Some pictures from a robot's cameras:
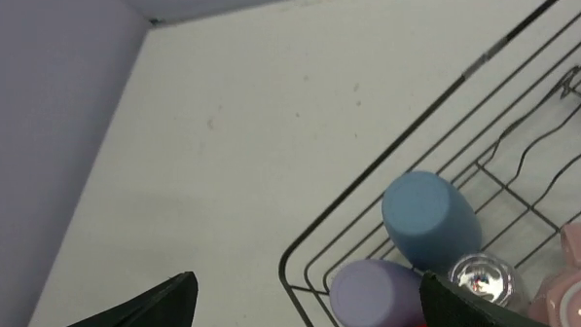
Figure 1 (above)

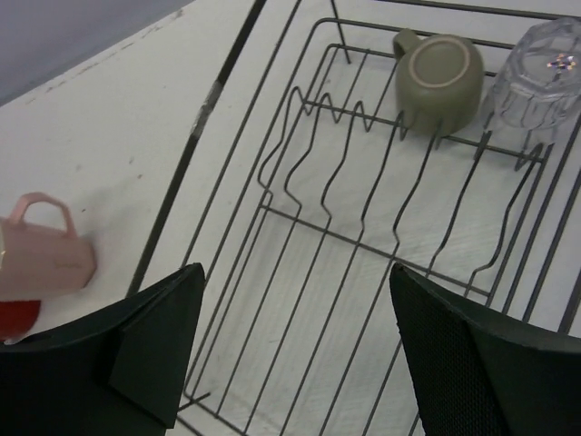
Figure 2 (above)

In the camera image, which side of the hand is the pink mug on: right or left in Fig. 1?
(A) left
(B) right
(B)

